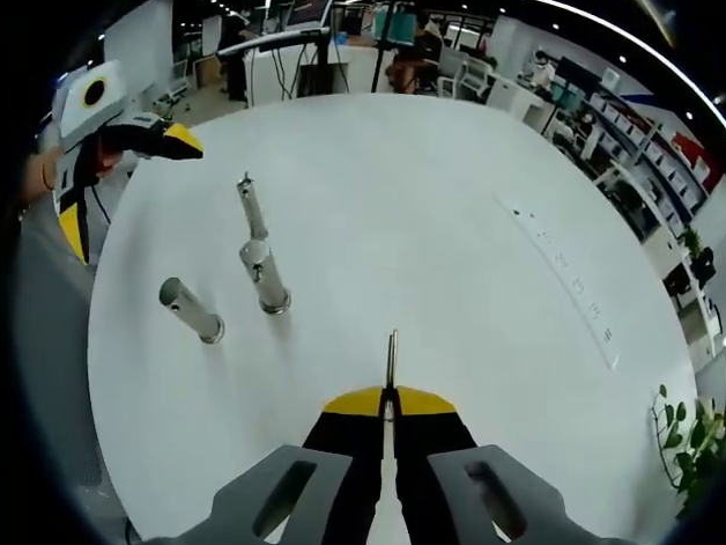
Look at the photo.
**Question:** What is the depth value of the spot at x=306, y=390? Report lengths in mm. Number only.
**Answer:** 155

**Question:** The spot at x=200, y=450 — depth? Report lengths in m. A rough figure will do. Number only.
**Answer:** 0.11

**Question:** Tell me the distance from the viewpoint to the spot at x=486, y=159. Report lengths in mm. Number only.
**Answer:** 372

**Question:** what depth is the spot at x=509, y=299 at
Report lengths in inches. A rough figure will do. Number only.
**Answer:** 8

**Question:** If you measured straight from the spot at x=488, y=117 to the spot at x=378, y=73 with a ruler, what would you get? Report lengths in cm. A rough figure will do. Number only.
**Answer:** 128

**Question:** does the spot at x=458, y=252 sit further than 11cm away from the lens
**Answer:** yes

